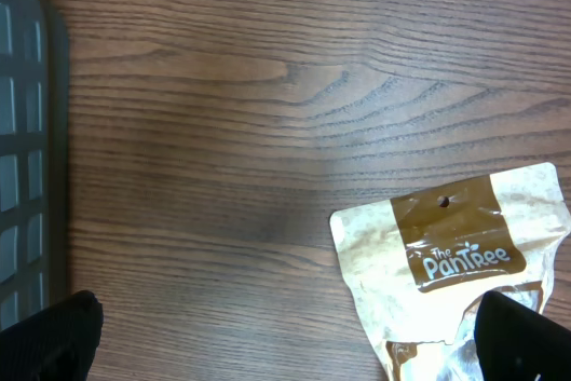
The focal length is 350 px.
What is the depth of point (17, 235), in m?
0.178
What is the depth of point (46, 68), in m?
0.193
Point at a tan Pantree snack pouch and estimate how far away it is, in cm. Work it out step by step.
Location: (460, 240)
Edge pixels: (356, 308), (553, 259)
Span in pixels = √((553 - 356)² + (308 - 259)²) = 203 px
Actual span ≈ 14.7 cm
Distance from the camera = focal length · actual span / span in pixels = 350 · 14.7 / 203 = 25.3 cm
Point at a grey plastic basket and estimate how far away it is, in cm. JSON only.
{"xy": [2, 39], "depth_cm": 15.5}
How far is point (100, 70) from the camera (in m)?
0.231
